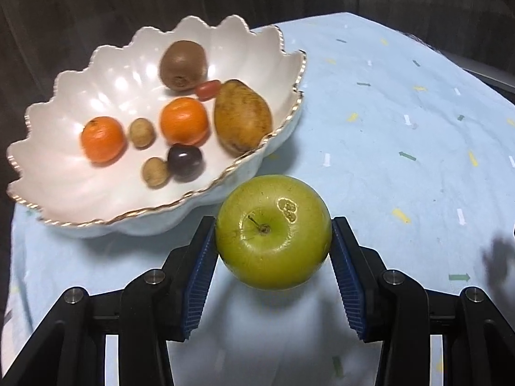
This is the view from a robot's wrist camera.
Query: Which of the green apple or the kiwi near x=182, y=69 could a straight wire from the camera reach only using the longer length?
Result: the kiwi
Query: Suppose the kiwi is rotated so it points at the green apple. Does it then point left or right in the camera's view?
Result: right
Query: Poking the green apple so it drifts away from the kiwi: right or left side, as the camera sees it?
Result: left
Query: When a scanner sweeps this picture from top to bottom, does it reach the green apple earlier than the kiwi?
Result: no
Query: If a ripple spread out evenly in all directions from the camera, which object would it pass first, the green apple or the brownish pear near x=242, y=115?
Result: the green apple
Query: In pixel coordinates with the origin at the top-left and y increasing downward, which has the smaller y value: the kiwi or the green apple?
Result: the kiwi
